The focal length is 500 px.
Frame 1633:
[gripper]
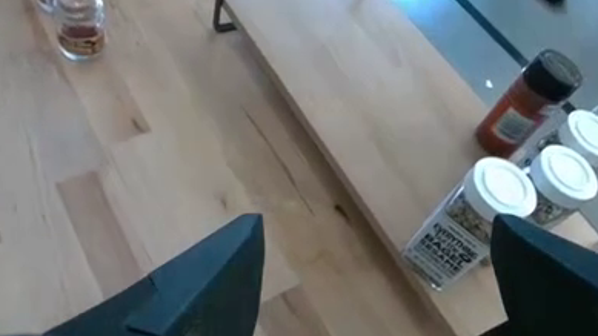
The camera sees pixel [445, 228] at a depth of 13.0 inches.
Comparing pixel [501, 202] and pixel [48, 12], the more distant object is pixel [48, 12].
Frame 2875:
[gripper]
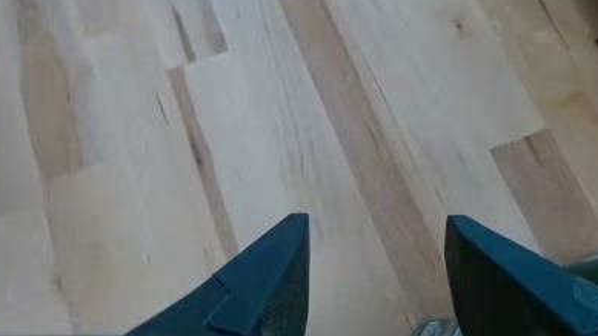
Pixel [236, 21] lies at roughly 13.4 inches from the camera.
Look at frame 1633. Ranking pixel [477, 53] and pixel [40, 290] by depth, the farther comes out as pixel [477, 53].
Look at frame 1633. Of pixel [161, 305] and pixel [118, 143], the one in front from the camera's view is pixel [161, 305].
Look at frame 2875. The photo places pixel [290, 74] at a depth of 12.9 inches.
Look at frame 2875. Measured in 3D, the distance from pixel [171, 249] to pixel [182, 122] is 3.1 inches.
